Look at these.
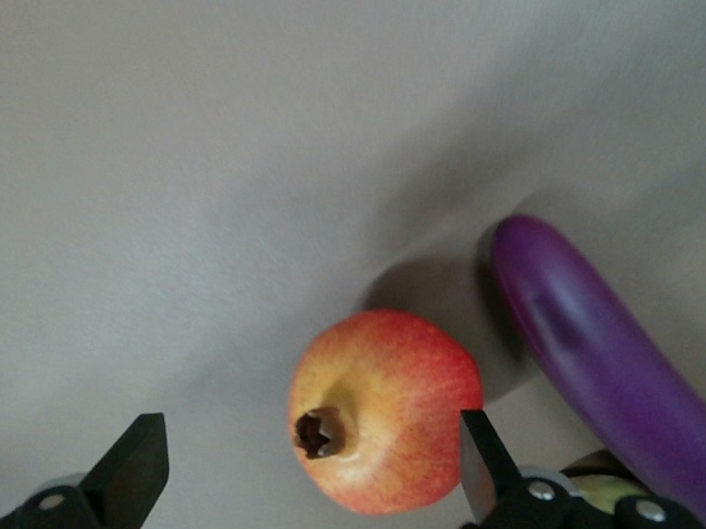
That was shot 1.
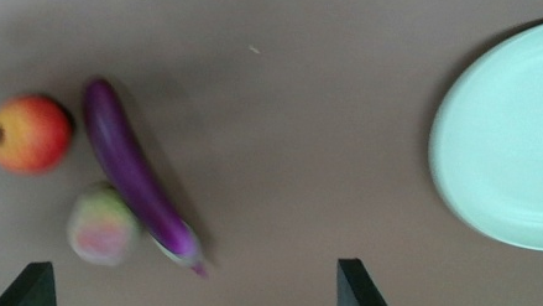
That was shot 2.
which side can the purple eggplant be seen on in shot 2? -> left
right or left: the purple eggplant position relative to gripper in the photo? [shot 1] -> right
